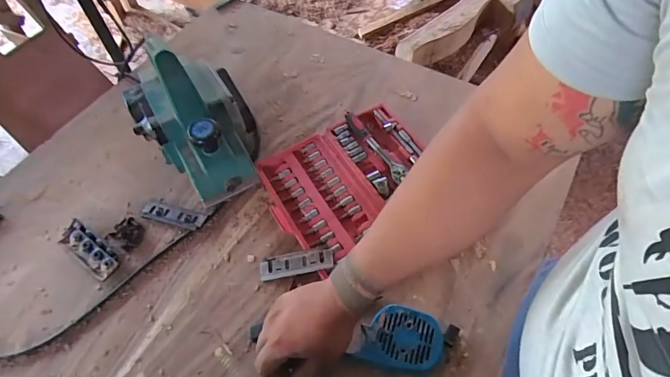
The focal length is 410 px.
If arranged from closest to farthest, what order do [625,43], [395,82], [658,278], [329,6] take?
[658,278]
[625,43]
[395,82]
[329,6]

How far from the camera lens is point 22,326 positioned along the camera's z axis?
1.903 ft

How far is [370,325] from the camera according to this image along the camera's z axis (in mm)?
529

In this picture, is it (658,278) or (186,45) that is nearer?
(658,278)

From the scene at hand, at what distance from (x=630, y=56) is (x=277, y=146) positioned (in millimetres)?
570

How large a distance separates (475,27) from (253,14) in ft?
2.685

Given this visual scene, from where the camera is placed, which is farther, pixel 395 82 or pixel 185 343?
pixel 395 82

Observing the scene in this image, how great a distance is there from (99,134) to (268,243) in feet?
1.344

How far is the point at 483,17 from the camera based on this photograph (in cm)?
143.4

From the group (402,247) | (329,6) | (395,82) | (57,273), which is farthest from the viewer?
(329,6)

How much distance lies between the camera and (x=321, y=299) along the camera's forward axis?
18.62 inches

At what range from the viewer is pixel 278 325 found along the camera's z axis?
469mm

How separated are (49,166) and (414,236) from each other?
2.211ft

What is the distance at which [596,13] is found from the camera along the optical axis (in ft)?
0.760

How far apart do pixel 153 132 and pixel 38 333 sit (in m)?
0.326

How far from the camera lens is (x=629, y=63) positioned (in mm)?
233

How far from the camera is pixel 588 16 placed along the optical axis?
0.237 metres

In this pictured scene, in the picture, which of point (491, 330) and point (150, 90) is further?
point (150, 90)

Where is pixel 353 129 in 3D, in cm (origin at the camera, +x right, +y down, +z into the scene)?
(3.2, -10.5, 72.1)

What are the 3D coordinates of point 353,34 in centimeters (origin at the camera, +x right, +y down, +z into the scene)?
(7.1, -57.9, 154.3)

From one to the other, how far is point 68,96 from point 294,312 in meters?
1.860

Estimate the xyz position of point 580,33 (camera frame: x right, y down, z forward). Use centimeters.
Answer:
(14.8, -9.3, 24.7)

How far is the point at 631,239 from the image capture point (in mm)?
222
